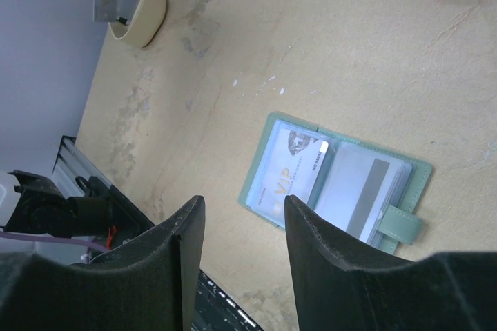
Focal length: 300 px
The TCP must translate sideways to align with the card holder at (399, 225), by 113 mm to the right.
The straight-line distance between the gripper tips and the whitish credit card at (299, 149) is 145 mm.
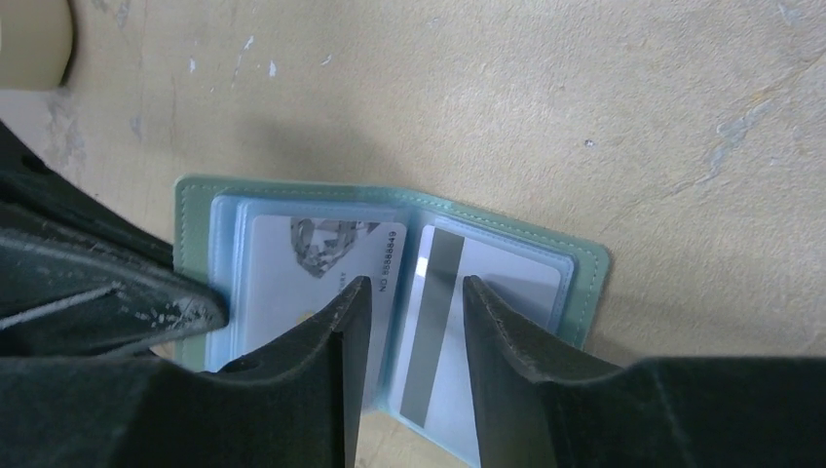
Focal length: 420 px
The TCP must translate sideways to align with the card holder at (543, 267), by 42 mm to the right.
The straight-line distance between the gripper tips and the whitish credit card at (311, 253) is 38 mm.
